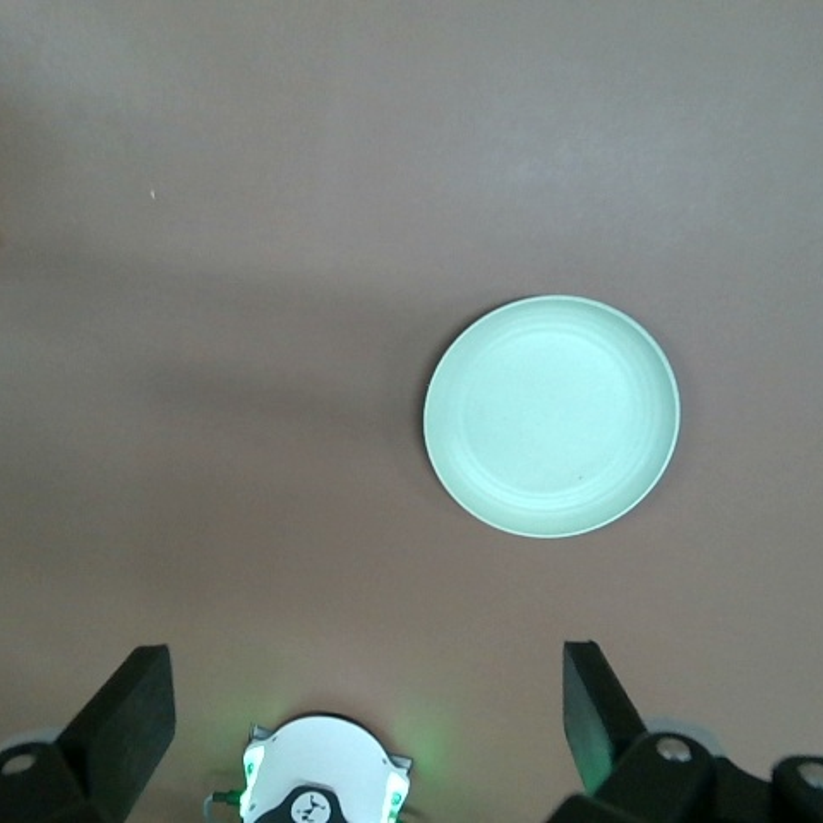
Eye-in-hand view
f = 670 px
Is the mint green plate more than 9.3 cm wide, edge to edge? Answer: Yes.
